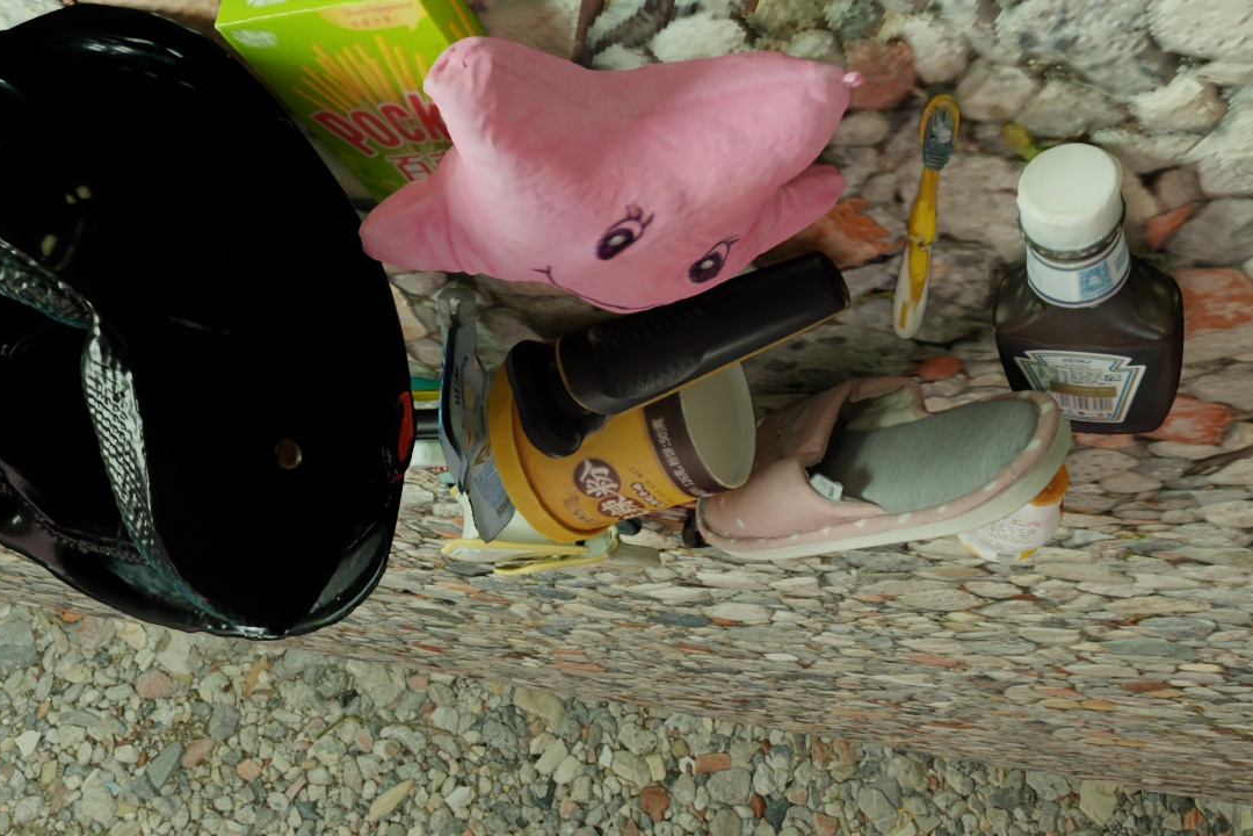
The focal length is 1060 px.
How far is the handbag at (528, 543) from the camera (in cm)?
82.9
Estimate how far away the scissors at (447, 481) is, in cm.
88.8
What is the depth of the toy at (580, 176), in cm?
38.6
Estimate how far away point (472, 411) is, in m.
0.616
